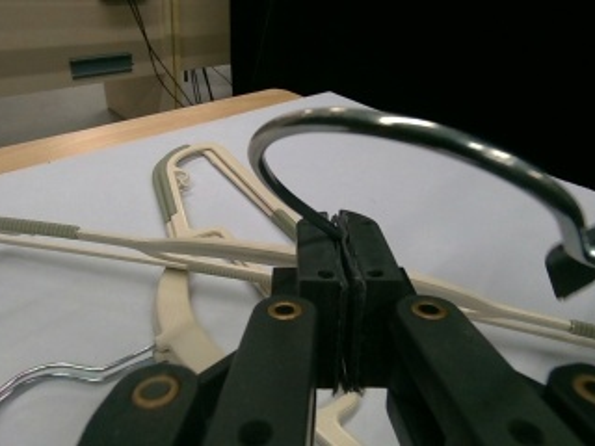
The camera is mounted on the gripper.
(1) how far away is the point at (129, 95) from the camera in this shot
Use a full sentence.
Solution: In camera coordinates, the point at (129, 95) has a depth of 69.7 inches.
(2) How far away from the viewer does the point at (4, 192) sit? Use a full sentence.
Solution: Relative to the camera, the point at (4, 192) sits at a depth of 12.0 inches.
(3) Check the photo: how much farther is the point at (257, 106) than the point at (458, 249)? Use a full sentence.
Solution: The range offset of the point at (257, 106) beyond the point at (458, 249) is 10.1 inches.
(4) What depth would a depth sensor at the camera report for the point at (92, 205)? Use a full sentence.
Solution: In camera coordinates, the point at (92, 205) has a depth of 12.0 inches.
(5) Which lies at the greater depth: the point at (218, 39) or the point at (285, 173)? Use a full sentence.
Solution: Comparing the point at (218, 39) with the point at (285, 173), the object at greater depth is the point at (218, 39).
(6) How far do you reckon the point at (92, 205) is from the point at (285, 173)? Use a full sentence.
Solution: Measured point to point, the point at (92, 205) and the point at (285, 173) are 6.6 inches apart.
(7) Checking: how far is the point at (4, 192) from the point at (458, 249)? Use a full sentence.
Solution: The estimated distance from the point at (458, 249) to the point at (4, 192) is 13.8 inches.
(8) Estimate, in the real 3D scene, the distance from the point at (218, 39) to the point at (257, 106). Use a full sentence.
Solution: Going straight from the point at (218, 39) to the point at (257, 106) covers 47.2 inches.
